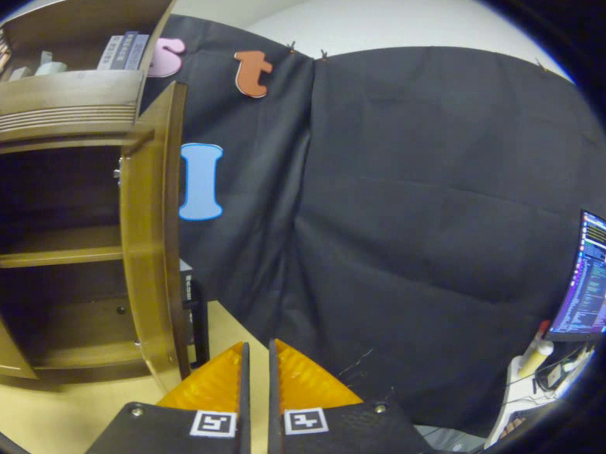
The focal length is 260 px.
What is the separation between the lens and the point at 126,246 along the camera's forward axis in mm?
290

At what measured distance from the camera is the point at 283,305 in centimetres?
111.4

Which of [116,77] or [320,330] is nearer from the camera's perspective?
[116,77]

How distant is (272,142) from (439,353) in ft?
3.369

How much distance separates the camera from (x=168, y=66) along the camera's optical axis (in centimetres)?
60.6

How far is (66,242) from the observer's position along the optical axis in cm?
32.8

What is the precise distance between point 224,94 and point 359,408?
3.256 feet

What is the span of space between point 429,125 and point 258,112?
630 mm

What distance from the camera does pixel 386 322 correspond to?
75.4 centimetres

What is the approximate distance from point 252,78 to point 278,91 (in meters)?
0.130

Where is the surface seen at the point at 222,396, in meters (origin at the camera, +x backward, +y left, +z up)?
(-0.073, 0.028, -0.076)

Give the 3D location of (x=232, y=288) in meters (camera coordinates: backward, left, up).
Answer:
(-0.953, 0.279, -0.286)

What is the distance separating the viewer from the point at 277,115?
91.5cm

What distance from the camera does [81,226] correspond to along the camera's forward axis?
1.444 ft

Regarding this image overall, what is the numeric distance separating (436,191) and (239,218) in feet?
2.219

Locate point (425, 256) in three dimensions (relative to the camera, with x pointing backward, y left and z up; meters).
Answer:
(-0.684, -0.372, -0.094)

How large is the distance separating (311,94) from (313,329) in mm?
1185

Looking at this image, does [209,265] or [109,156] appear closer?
[109,156]

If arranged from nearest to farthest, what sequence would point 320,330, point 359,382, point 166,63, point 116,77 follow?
point 116,77 → point 166,63 → point 359,382 → point 320,330

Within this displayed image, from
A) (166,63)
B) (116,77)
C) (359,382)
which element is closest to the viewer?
(116,77)

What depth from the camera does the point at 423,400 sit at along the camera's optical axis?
1.982ft

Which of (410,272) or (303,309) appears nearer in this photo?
(410,272)

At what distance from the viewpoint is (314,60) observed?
3.141 ft
